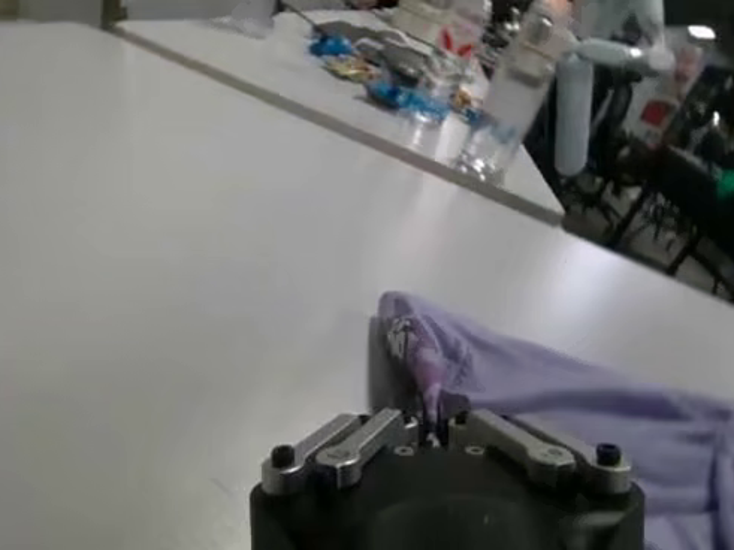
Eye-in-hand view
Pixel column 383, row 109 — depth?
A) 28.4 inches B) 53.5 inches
A)

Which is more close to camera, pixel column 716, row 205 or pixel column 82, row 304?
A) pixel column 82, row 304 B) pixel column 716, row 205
A)

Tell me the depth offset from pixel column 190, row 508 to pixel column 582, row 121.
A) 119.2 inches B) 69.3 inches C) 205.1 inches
B)

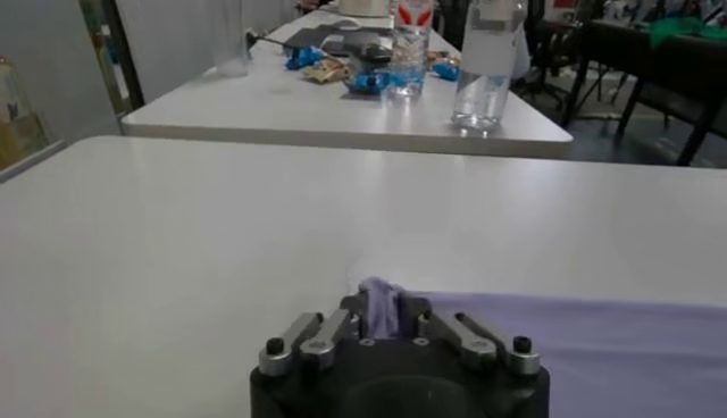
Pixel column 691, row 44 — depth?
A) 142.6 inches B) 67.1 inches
B)

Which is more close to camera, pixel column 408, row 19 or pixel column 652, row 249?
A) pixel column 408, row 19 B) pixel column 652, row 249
B)

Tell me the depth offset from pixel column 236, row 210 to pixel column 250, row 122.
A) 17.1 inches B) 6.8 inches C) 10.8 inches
B)

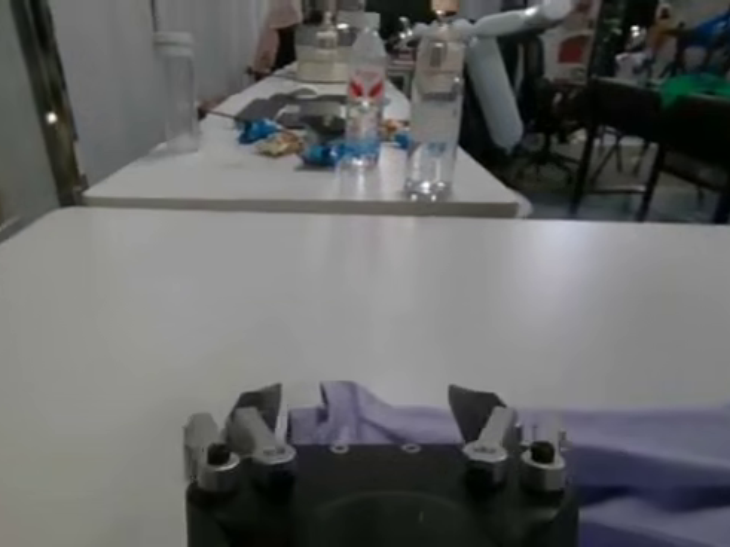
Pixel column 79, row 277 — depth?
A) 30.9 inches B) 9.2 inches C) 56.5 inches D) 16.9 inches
D)

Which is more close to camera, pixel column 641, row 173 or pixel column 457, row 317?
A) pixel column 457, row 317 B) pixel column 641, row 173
A)

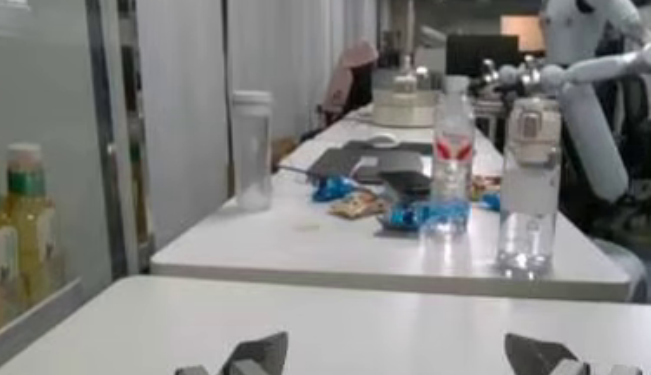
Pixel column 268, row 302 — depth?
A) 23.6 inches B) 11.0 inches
A)

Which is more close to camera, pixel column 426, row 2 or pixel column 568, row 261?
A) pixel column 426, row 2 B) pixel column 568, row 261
B)

